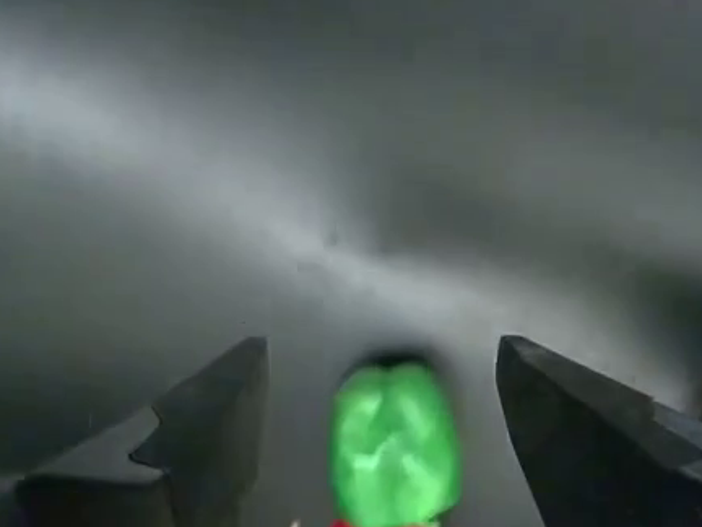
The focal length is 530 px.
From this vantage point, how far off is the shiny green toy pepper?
27.1 cm
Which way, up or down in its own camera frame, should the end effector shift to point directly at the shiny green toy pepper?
Down
